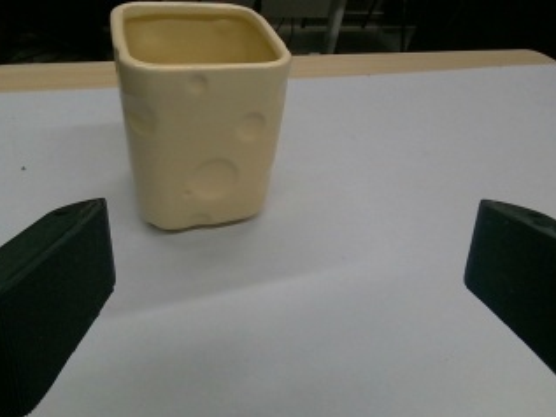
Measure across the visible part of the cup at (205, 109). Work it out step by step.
Real size ≈ 7.8 cm
Opposite edges: (124, 121), (284, 99)
Size in the image = sqrt((284 - 124)^2 + (121 - 99)^2) = 162 px
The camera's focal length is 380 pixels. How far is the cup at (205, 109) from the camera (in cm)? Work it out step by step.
Depth = focal length * real size / size in the image = 380 * 7.8 / 162 = 18.3 cm
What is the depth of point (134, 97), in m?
0.169
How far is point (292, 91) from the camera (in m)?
0.384
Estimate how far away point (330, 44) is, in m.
1.689
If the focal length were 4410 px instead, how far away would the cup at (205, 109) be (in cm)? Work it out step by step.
Depth = focal length * real size / size in the image = 4410 * 7.8 / 162 = 212.3 cm
